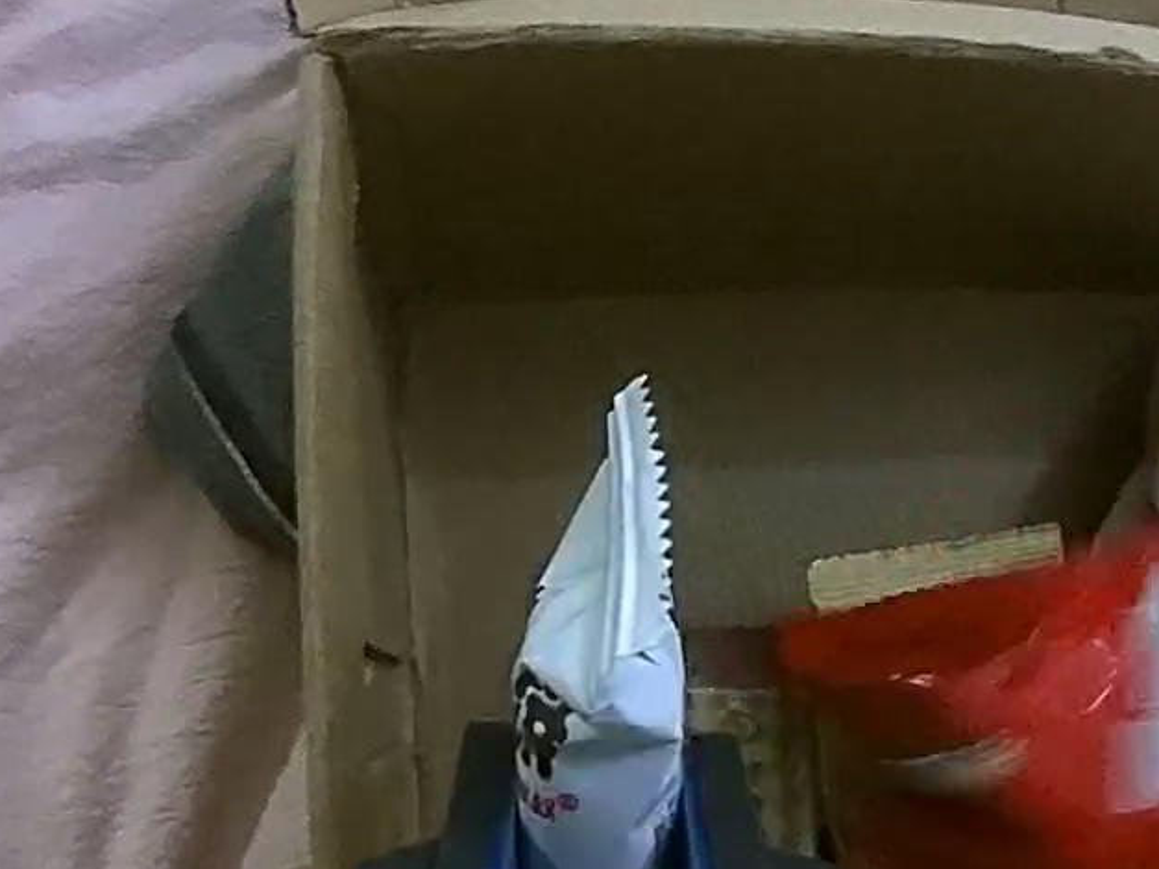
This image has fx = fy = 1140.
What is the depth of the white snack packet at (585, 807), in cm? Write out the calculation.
Real span ~ 1.5 cm
Opposite edges: (511, 801), (681, 815)
Apparent span = sqrt((681 - 511)**2 + (815 - 801)**2) = 171 px
Depth = focal length * real span / apparent span = 1140 * 1.5 / 171 = 10.0 cm
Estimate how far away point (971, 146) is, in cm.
18.1
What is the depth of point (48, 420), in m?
0.26
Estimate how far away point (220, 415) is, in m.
0.25
